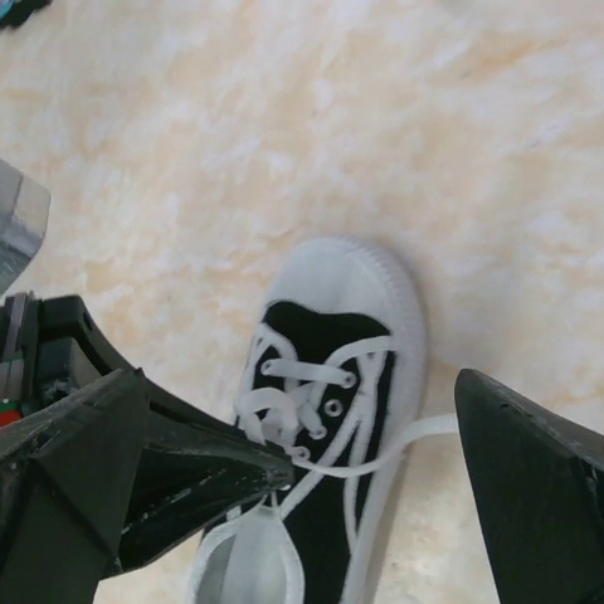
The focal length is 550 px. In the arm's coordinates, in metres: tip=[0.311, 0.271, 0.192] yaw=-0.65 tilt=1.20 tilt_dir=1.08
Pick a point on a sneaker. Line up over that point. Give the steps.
Sneaker: at (335, 371)
Going straight down, the gripper lands at: (411, 424)
Gap right in the picture ≈ -0.033 m
Gap up in the picture ≈ 0.025 m
Picture right, in the arm's axes = (cos(yaw), sin(yaw)) = (cos(-0.65), sin(-0.65)) = (0.796, -0.605)
Picture up, in the arm's axes = (-sin(yaw), cos(yaw)) = (0.605, 0.796)
Move = gap right * picture right + gap up * picture up = -0.033 * (0.796, -0.605) + 0.025 * (0.605, 0.796) = (-0.011, 0.040) m
Goal = tip + move = (0.311, 0.271) + (-0.011, 0.040) = (0.300, 0.311) m
Distance to move = sqrt((-0.011)^2 + 0.040^2) = 0.041 m
Already lined up (within 0.02 m)? 0.041 >= 0.02, so no
